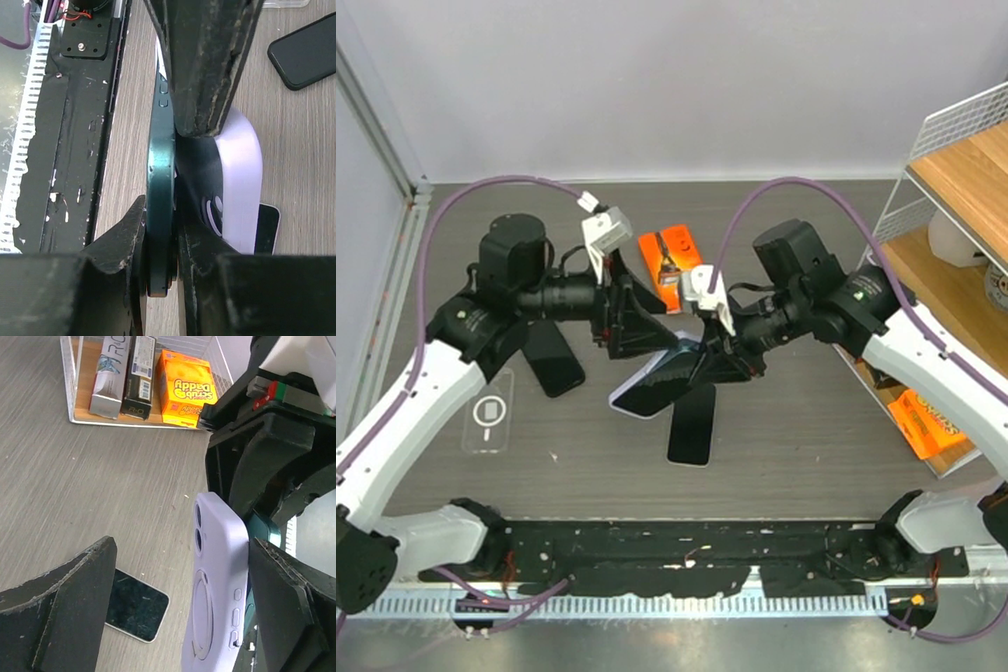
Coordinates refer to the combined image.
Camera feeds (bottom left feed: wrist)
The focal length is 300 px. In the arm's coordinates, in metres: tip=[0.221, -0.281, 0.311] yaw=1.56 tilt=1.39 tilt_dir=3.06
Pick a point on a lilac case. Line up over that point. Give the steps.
Lilac case: pixel (217, 581)
Spot straight below the gripper: (104, 621)
Gap right in the image ≈ 0.024 m
Gap up in the image ≈ -0.014 m, after correcting for the viewing angle (in raw pixels, the point is above the landing spot)
Image right, in the arm's axes = (cos(yaw), sin(yaw)) = (cos(1.56), sin(1.56)) = (0.011, 1.000)
Image up, in the arm's axes = (-sin(yaw), cos(yaw)) = (-1.000, 0.011)
Move = gap right × image right + gap up × image up = 0.024 × (0.011, 1.000) + (-0.014) × (-1.000, 0.011) = (0.014, 0.024) m
New position = tip + move = (0.221, -0.281) + (0.014, 0.024) = (0.235, -0.257) m
Length of the move = √(0.014² + 0.024²) = 0.028 m
Lined up to begin with (within 0.02 m)? 0.028 ≥ 0.02, so no
